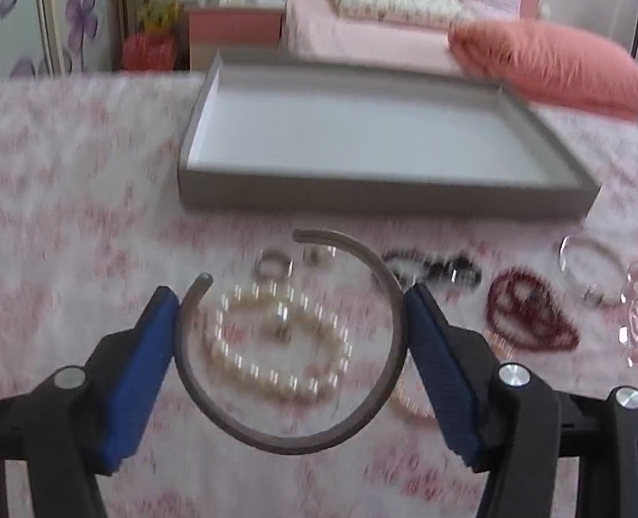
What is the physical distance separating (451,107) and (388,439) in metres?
0.366

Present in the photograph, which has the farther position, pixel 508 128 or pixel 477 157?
pixel 508 128

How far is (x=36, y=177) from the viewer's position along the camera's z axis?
0.901 ft

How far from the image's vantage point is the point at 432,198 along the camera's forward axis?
280 millimetres

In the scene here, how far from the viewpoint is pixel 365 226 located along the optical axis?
0.282 meters

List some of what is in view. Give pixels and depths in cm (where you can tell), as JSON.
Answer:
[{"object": "grey open bangle", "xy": [287, 442]}, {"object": "empty grey tray", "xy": [383, 197], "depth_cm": 27.6}, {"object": "pearl bracelet", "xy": [281, 360]}, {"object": "dark red bead string", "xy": [530, 311]}, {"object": "black bead bracelet", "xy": [433, 266]}]

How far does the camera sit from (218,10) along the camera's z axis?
163.4 cm

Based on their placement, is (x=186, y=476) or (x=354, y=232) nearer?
(x=186, y=476)

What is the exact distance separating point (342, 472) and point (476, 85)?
1.389ft

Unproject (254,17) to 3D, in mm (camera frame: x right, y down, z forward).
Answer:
(-284, -1082, 1679)

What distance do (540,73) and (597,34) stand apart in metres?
1.993

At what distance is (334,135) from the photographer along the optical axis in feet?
1.177

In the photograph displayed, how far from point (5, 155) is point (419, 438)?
37.5 centimetres

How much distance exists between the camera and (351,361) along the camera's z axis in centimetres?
21.2

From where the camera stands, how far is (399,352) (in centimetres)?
11.8

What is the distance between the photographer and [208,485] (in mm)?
159

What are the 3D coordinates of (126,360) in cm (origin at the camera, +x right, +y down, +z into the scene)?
(-3.7, 2.1, 7.6)
